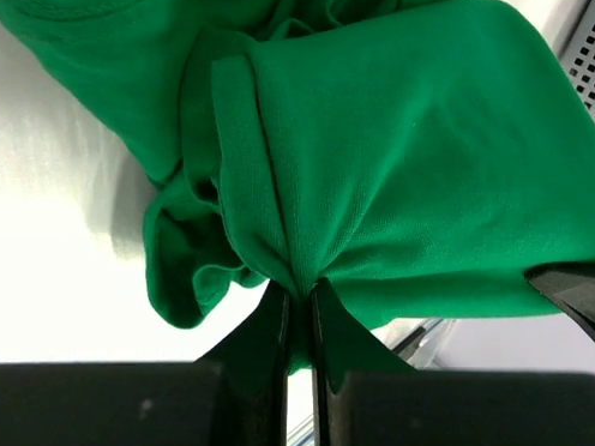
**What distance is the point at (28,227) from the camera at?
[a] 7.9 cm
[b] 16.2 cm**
b

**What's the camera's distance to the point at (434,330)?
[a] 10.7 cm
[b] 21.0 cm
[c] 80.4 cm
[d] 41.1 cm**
c

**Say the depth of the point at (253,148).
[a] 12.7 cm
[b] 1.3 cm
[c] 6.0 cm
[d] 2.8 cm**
a

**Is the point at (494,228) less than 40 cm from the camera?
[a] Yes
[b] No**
a

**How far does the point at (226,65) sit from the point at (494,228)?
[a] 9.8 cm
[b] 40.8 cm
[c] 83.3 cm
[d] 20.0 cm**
a

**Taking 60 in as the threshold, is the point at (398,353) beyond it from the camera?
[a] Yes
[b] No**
b

